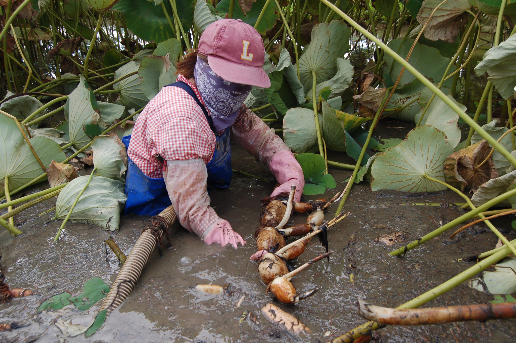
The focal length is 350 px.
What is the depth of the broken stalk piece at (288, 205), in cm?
160.8
